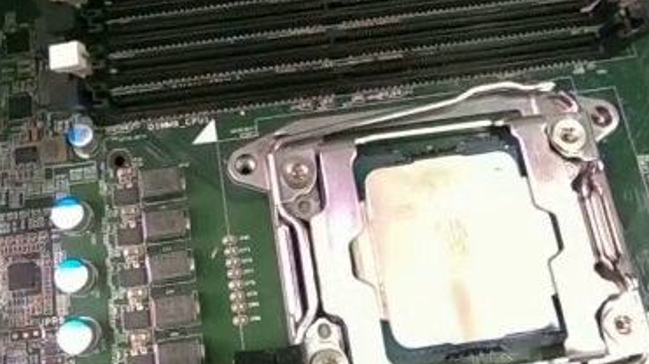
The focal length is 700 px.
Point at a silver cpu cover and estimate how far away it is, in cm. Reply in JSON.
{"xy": [466, 247], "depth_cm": 16.4}
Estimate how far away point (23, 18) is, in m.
0.193
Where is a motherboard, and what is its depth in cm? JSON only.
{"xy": [97, 256], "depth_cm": 17.2}
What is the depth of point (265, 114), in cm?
18.3
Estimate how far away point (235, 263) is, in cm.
17.1
